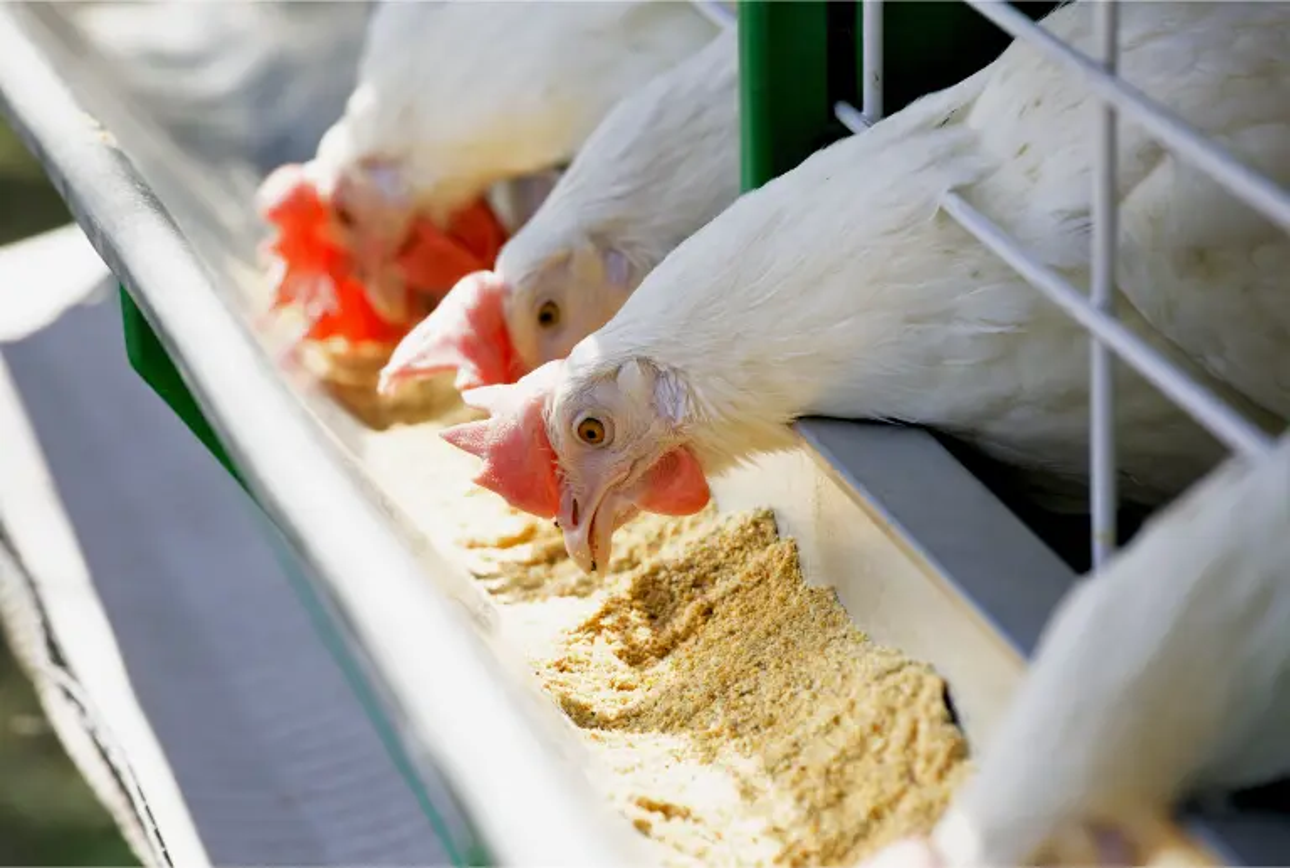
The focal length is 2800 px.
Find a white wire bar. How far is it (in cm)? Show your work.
Location: (1101, 324)
Endpoints: (835, 109), (1265, 452)
Size in pixels = √((1265 − 835)² + (452 − 109)²) = 550 px
Physical size ≈ 16.0 cm
Depth = focal length × physical size ÷ size in pixels = 2800 × 16.0 ÷ 550 = 81.5 cm
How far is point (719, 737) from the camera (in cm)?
93.7
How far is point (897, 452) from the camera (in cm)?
95.9
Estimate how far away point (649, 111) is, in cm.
121.9
